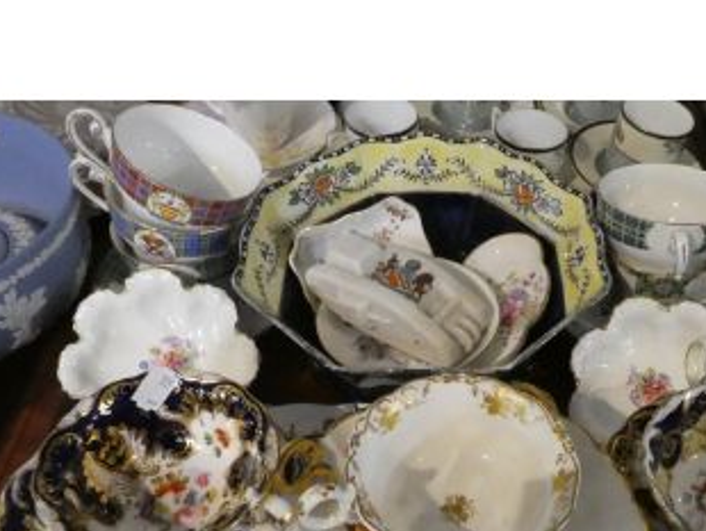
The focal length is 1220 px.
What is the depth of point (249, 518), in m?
0.598
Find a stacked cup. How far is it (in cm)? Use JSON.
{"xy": [167, 183], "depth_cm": 75.2}
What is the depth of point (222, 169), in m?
0.762
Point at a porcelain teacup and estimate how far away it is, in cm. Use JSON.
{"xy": [156, 466], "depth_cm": 64.4}
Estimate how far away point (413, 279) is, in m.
0.734
